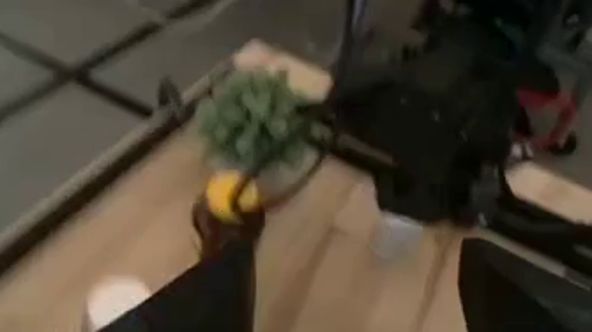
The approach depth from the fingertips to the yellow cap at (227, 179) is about 41 cm.
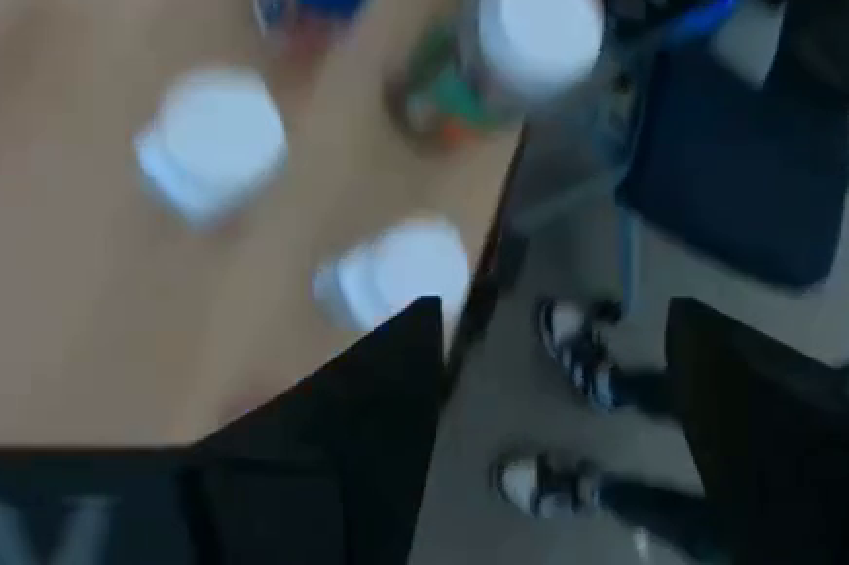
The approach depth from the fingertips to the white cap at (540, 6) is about 17 cm.
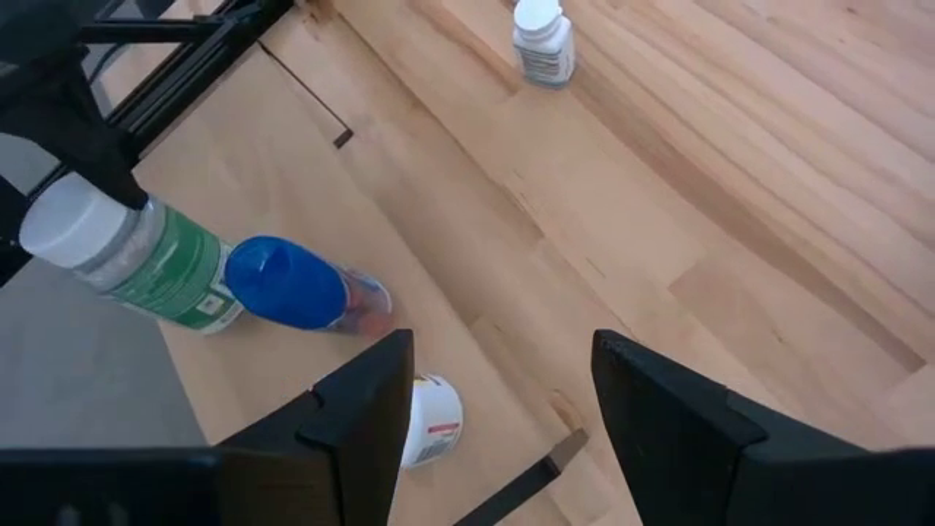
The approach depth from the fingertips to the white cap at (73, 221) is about 13 cm.
